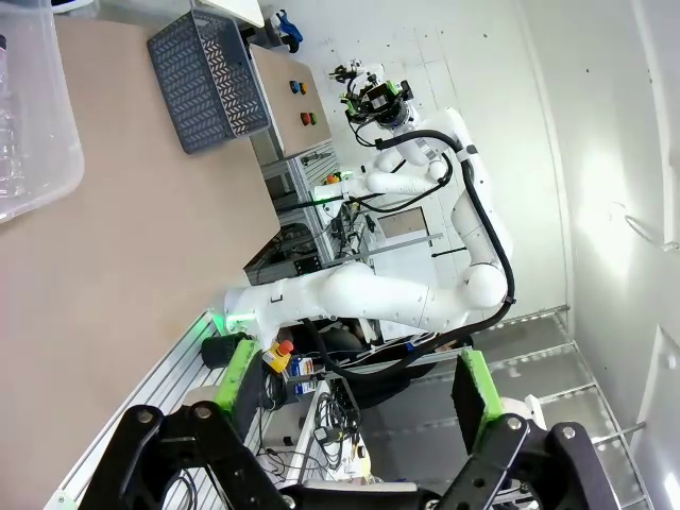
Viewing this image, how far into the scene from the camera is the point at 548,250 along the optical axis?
2.90 metres

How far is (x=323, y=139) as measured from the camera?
213.8 centimetres

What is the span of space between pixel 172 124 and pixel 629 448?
10.788ft

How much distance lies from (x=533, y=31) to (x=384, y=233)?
6.592ft

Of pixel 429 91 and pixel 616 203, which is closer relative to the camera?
pixel 616 203

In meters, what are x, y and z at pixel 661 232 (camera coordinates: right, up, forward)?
(1.829, 0.162, 1.641)

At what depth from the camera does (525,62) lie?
2.37 m

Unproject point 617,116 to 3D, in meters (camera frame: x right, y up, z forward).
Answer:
(1.683, 0.873, 1.785)

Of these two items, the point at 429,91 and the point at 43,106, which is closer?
the point at 43,106

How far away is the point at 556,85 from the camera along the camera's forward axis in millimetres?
2345

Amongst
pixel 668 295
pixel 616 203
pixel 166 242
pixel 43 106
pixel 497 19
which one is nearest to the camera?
pixel 43 106

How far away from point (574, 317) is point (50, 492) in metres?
3.65

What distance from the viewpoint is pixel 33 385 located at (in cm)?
33.0

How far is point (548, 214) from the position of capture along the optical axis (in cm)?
278.3

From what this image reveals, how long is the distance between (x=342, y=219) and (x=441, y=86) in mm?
1309

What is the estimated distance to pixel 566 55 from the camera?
2.07m

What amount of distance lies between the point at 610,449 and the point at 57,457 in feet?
10.36

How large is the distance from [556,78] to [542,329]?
86.78 inches

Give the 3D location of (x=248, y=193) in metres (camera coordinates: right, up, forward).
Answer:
(-0.241, 0.175, 0.984)

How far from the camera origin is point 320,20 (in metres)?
2.37

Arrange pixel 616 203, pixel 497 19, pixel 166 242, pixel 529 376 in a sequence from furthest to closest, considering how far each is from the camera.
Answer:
pixel 529 376 → pixel 497 19 → pixel 616 203 → pixel 166 242

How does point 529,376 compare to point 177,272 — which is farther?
point 529,376

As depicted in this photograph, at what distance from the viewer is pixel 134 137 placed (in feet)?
1.96
